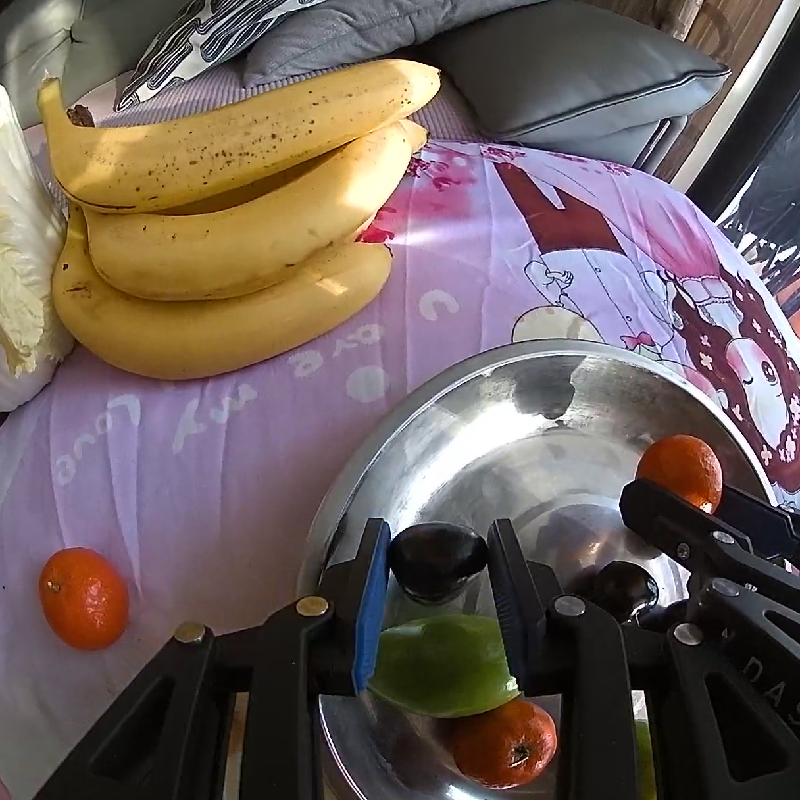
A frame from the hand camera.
camera-nearest of the dark cherry @ (438, 558) and the pink cartoon-print cloth @ (206, 449): The dark cherry
measured distance the dark cherry @ (438, 558) to the pink cartoon-print cloth @ (206, 449): 11 centimetres
nearer the camera, the steel bowl @ (438, 409) or the green fruit @ (443, 667): The green fruit
